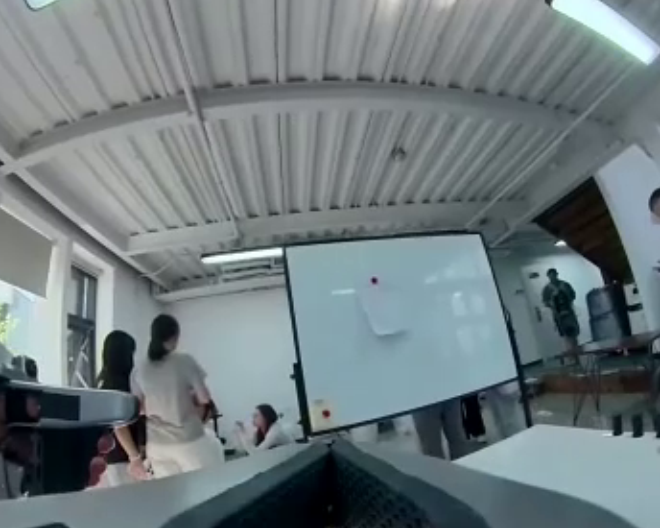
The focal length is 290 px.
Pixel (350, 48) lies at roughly 168 cm from the camera.
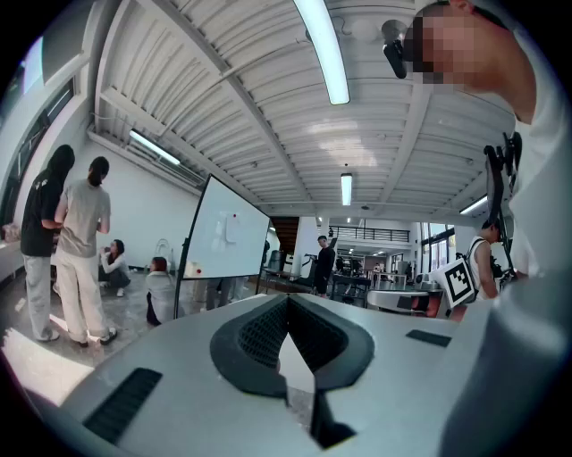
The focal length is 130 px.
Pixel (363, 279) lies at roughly 313 cm from the camera.
